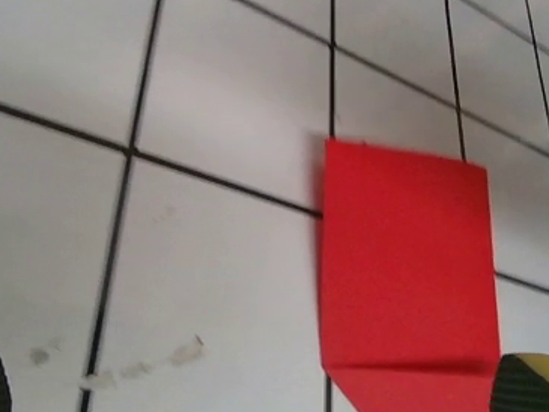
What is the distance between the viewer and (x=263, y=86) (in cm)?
27.8

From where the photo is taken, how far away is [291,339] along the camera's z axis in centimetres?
24.4

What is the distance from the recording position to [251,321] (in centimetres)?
23.6

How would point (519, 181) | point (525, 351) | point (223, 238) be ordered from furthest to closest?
point (519, 181) → point (525, 351) → point (223, 238)

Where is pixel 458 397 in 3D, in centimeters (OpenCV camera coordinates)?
(8.4, 8.7, 28.3)

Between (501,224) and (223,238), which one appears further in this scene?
(501,224)

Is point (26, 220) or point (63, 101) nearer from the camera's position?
point (26, 220)

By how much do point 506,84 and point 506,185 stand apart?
0.271 feet

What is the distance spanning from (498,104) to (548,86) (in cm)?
7.9

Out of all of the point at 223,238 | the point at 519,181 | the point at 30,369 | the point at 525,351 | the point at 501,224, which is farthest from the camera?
the point at 519,181

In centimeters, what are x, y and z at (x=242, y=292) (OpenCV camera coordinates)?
(-1.3, 3.4, 23.8)

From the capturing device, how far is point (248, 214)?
0.822ft

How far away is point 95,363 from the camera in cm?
19.6

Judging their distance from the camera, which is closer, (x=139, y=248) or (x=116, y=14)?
(x=139, y=248)

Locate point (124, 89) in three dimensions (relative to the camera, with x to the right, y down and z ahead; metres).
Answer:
(-0.060, -0.047, 0.233)

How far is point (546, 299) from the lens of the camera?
358 mm

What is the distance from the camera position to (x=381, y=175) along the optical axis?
298mm

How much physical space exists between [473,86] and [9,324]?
1.026 feet

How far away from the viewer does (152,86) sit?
24.1 centimetres

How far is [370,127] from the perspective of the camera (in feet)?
1.030

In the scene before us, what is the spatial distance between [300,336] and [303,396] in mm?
23

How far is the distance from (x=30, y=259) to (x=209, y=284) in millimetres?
68

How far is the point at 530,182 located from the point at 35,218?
310mm
